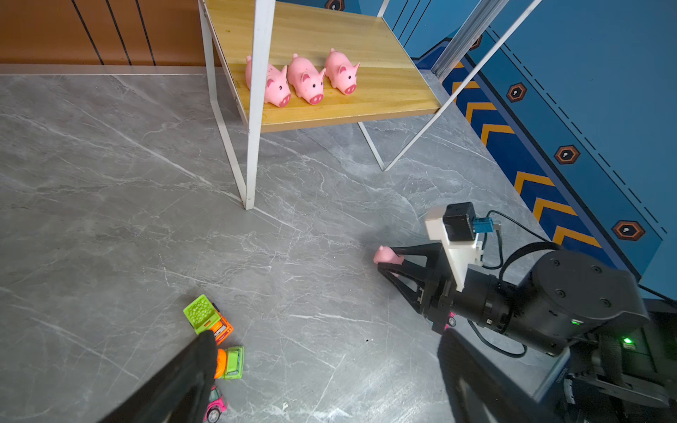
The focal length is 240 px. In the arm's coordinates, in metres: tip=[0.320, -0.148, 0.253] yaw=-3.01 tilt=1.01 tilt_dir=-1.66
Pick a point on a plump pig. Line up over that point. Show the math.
Plump pig: at (342, 72)
Spot straight below the gripper: (262, 347)
Error right in the image ≈ 0.037 m
Error up in the image ≈ 0.256 m
Image right, in the arm's axes = (cos(yaw), sin(yaw)) = (cos(-3.01), sin(-3.01)) = (-0.991, -0.131)
Image up, in the arm's axes = (-sin(yaw), cos(yaw)) = (0.131, -0.991)
Move = error right × image right + error up × image up = 0.037 × (-0.991, -0.131) + 0.256 × (0.131, -0.991) = (-0.003, -0.259) m
Target = tip + move = (0.320, -0.148) + (-0.003, -0.259) = (0.317, -0.407) m
Distance to move = √((-0.003)² + (-0.259)²) = 0.259 m
Lined up before moving (within 0.02 m)? 0.259 ≥ 0.02, so no
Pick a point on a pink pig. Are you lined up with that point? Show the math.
Pink pig: at (306, 81)
Spot straight below the gripper: (262, 347)
Error right in the image ≈ -0.003 m
Error up in the image ≈ 0.222 m
Image right, in the arm's axes = (cos(yaw), sin(yaw)) = (cos(-3.01), sin(-3.01)) = (-0.991, -0.131)
Image up, in the arm's axes = (-sin(yaw), cos(yaw)) = (0.131, -0.991)
Move = error right × image right + error up × image up = -0.003 × (-0.991, -0.131) + 0.222 × (0.131, -0.991) = (0.032, -0.220) m
Target = tip + move = (0.320, -0.148) + (0.032, -0.220) = (0.352, -0.368) m
Distance to move = √(0.032² + (-0.220)²) = 0.222 m
Lined up (within 0.02 m)? 0.222 ≥ 0.02, so no
